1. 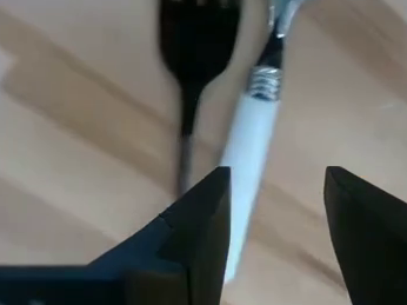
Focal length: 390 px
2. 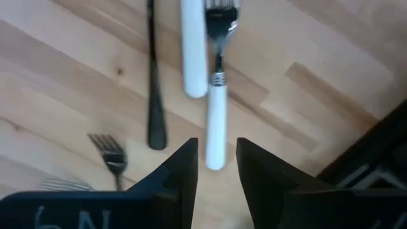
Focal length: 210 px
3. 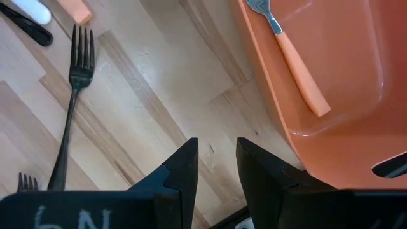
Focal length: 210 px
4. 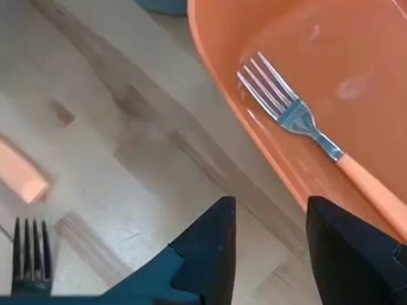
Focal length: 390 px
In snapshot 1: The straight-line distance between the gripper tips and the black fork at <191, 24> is 59 millimeters.
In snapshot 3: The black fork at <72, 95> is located 208 millimeters from the end effector's fingertips.
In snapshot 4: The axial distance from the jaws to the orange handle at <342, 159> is 156 millimeters.
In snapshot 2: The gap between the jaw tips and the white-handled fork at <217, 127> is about 67 millimeters.
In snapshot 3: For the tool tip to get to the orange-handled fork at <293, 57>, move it 92 millimeters to the right, 33 millimeters up and 149 millimeters forward.
